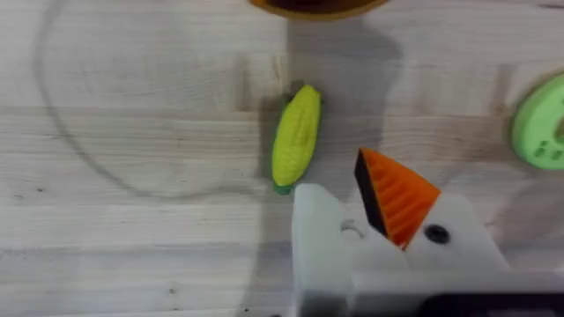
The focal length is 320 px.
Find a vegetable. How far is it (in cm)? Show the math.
Pixel: (295, 136)
Edge pixels: (282, 194), (307, 84)
Span in the image = sqrt((307 - 282)^2 + (194 - 84)^2) = 113 px
True span ≈ 9.6 cm
Depth = focal length * true span / span in the image = 320 * 9.6 / 113 = 27.2 cm
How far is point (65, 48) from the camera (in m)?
0.25
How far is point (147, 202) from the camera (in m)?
0.29
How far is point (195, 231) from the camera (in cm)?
30.7
